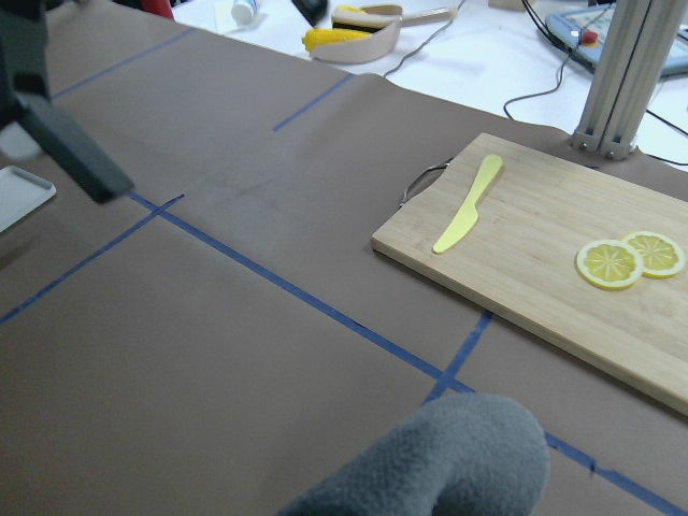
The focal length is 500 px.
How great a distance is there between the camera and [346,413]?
411 millimetres

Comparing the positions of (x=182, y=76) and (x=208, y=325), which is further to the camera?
(x=182, y=76)

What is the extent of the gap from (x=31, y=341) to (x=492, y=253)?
1.525ft

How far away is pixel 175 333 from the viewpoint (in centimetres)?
48.1

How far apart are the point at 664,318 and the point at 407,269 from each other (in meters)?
0.232

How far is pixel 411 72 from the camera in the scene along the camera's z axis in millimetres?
1006

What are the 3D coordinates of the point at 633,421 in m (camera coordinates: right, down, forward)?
(0.226, 0.130, 0.388)

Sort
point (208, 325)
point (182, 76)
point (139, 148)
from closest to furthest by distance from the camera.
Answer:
point (208, 325), point (139, 148), point (182, 76)

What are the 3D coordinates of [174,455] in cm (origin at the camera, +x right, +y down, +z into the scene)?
(-13.7, 16.0, 39.8)

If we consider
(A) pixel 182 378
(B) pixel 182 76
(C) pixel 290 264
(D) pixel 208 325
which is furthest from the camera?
(B) pixel 182 76

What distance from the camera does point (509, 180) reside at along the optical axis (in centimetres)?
57.1

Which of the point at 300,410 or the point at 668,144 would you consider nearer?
the point at 300,410

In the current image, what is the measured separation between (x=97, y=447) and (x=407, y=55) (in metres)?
0.938

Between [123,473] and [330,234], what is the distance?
0.302 m

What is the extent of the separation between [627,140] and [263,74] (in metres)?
0.558

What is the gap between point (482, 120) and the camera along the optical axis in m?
0.688

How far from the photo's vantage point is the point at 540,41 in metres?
1.057

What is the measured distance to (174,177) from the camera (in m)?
0.653

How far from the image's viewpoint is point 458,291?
1.585 feet

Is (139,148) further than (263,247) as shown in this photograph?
Yes

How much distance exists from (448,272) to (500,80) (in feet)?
2.048

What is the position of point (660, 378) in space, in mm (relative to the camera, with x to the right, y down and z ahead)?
(251, 98, 394)

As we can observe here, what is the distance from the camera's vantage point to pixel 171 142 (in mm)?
713
